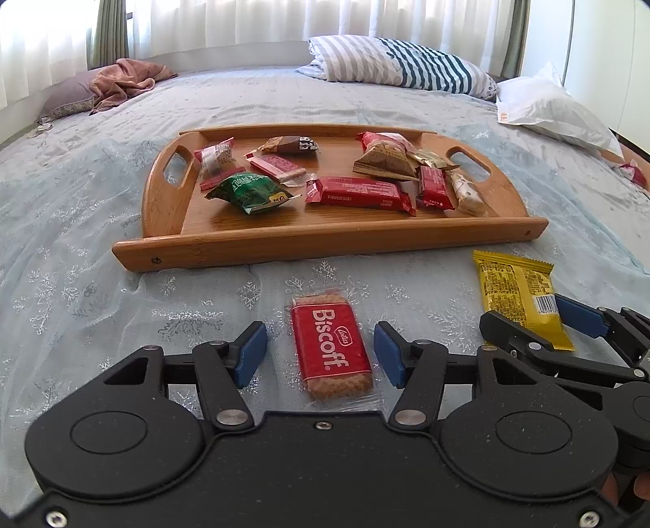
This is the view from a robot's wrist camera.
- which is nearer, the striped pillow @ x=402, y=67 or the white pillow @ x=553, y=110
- the white pillow
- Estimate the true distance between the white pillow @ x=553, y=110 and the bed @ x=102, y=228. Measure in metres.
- 1.169 m
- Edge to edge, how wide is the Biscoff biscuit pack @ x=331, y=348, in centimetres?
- 3.4 cm
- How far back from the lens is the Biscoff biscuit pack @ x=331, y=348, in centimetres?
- 14.6 cm
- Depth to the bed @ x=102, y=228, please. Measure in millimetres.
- 215 mm
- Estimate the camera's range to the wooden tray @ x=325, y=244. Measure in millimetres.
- 204 mm
